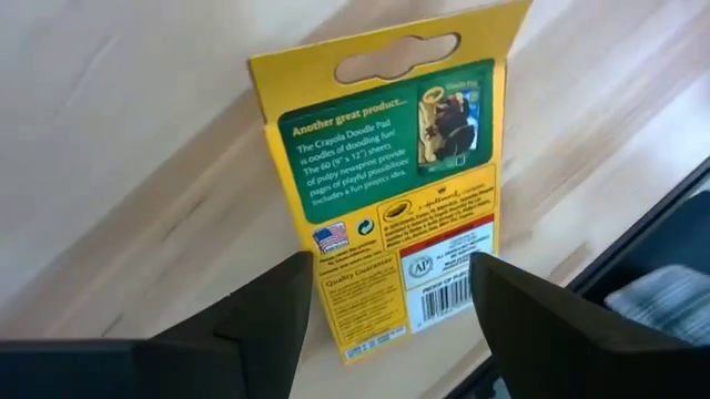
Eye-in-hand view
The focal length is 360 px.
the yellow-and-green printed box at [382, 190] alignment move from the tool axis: left 0.00m; up 0.02m
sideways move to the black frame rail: right 0.15m
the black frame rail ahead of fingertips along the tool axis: 0.09m
